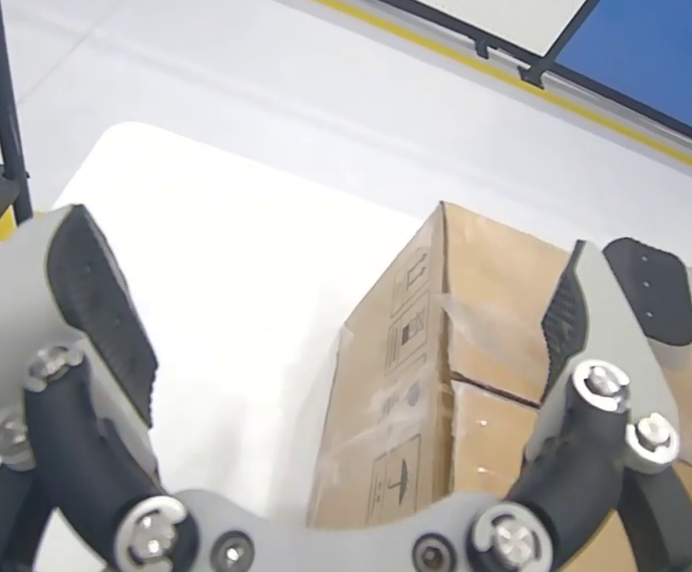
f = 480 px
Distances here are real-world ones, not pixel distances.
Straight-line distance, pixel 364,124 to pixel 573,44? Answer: 1.39m
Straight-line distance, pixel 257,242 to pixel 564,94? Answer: 2.56m
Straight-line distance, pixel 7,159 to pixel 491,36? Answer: 2.34m
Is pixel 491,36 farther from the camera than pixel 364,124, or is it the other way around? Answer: Pixel 491,36
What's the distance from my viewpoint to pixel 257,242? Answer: 0.42m
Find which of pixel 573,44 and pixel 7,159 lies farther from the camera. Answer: Pixel 573,44
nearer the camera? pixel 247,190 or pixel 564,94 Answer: Pixel 247,190
